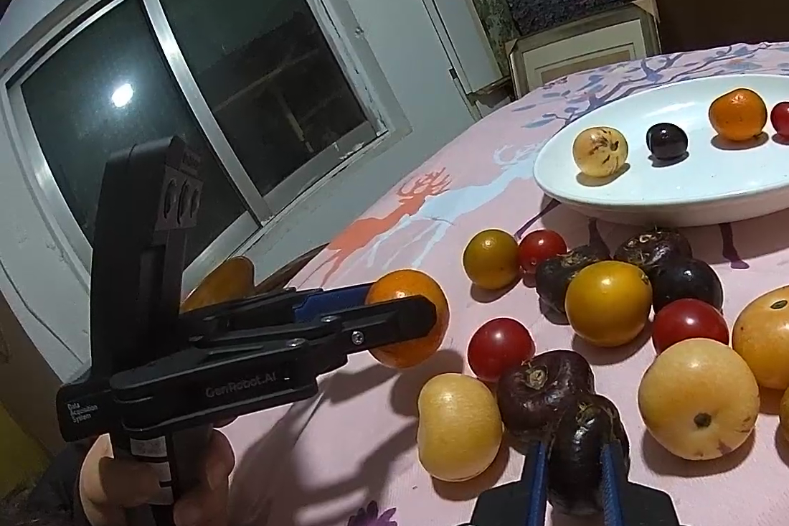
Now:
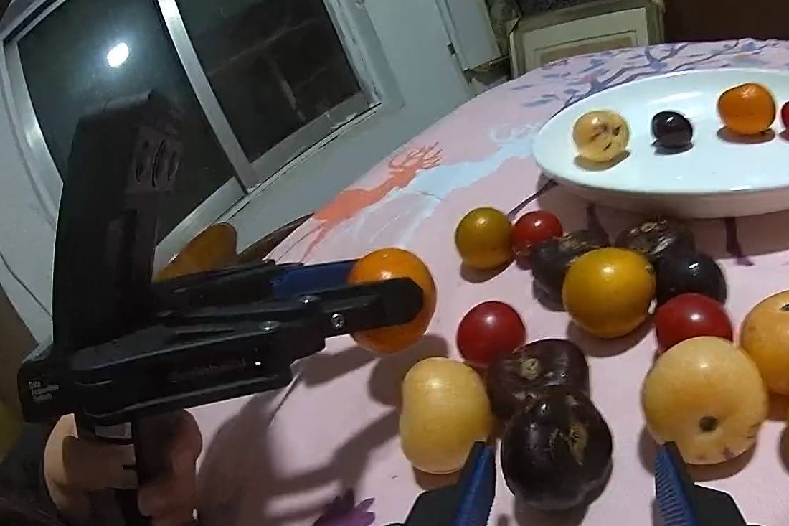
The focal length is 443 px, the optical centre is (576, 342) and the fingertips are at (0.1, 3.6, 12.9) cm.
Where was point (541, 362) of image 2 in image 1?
[547, 373]
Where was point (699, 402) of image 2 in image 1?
[692, 401]
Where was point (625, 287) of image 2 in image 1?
[622, 297]
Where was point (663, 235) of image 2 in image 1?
[659, 244]
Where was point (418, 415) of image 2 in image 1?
[433, 428]
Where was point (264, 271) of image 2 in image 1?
[285, 298]
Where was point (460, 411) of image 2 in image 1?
[472, 422]
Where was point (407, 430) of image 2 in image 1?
[424, 443]
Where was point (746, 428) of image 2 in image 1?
[739, 422]
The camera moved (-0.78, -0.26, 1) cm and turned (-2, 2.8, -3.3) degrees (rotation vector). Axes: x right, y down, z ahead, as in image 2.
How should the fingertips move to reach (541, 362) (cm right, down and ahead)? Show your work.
Same point in image 1: (547, 373)
Lens distortion: small
Corrected for the turn = (547, 373) rotated by (2, -2.8, 3.3) degrees = (524, 355)
Shift in x = 524 - 541 = -17 px
Pixels from centre = 524 - 576 = -52 px
Depth = (focal length × move right - pixels from centre × move ahead) / shift = (443 × (-0.78) - (-52) × 1) / (-17) = (-345.54 - (-52)) / (-17) = -293.54 / (-17) = 17.3 cm
Right of the camera = (x - centre x) × depth / focal length = (541 - 576) × 17.3 / 443 = -1.4 cm
Down from the camera = (y - centre y) × depth / focal length = (362 - 342) × 17.3 / 443 = 0.8 cm
From the fingertips = (right, down, depth) - fingertips = (-1.4, 0.8, 17.3) - (0.1, 3.6, 12.9) = (-1.5, -2.8, 4.4) cm
Between the fingers? no
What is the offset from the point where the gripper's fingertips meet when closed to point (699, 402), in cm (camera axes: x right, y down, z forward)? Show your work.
Same point in image 1: (692, 401)
Lens distortion: small
Corrected for the turn = (692, 401) rotated by (2, -2.8, 3.3) degrees = (666, 391)
Shift in x = 666 - 699 = -33 px
Pixels from centre = 666 - 576 = 90 px
Depth = (focal length × move right - pixels from centre × move ahead) / shift = (443 × (-0.78) - 90 × 1) / (-33) = (-345.54 - 90) / (-33) = -435.54 / (-33) = 13.2 cm
Right of the camera ≈ 3.8 cm
Down from the camera ≈ 1.9 cm
From the fingertips = (right, down, depth) - fingertips = (3.8, 1.9, 13.2) - (0.1, 3.6, 12.9) = (3.7, -1.7, 0.3) cm
Between the fingers? maybe
